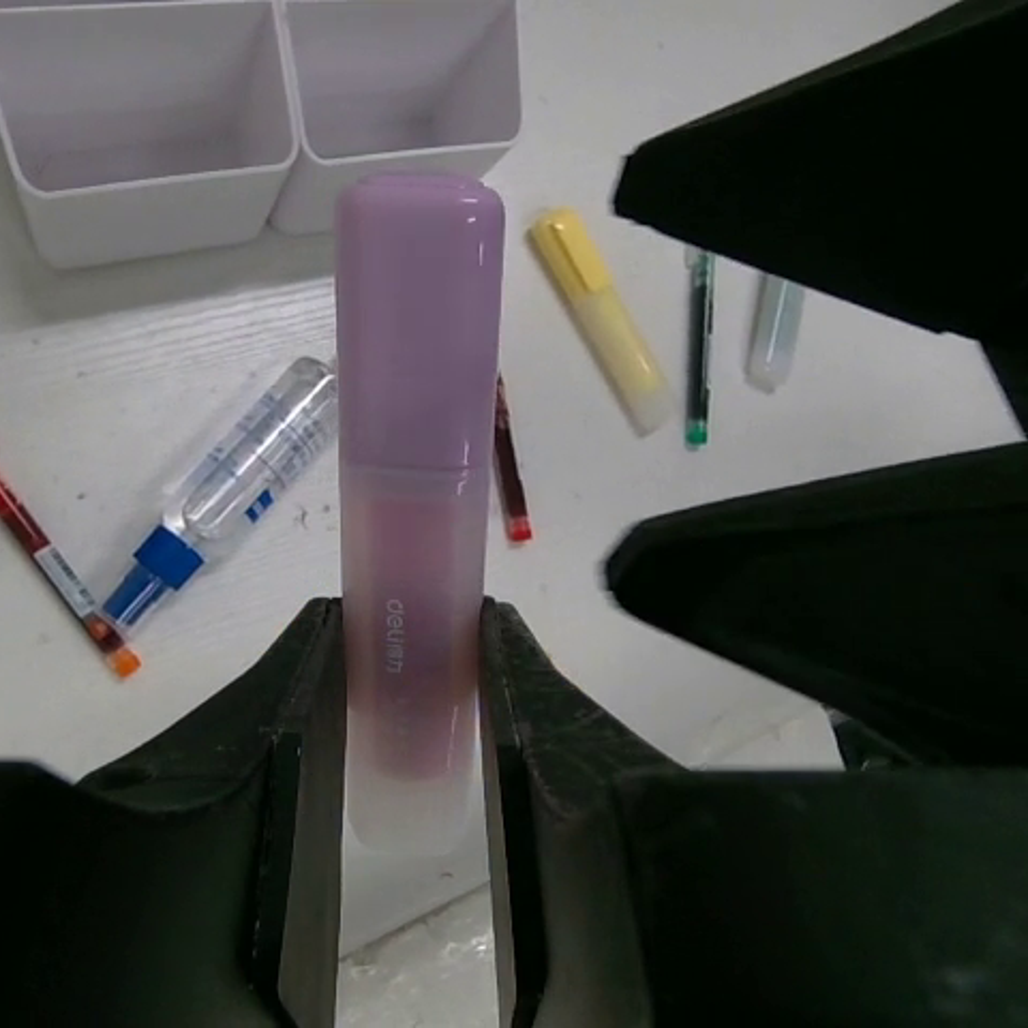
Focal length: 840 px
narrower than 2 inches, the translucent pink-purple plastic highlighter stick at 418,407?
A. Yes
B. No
A
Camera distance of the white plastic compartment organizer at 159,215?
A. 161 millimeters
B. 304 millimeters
B
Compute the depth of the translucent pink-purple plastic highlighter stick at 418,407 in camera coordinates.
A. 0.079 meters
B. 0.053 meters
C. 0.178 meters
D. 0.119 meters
D
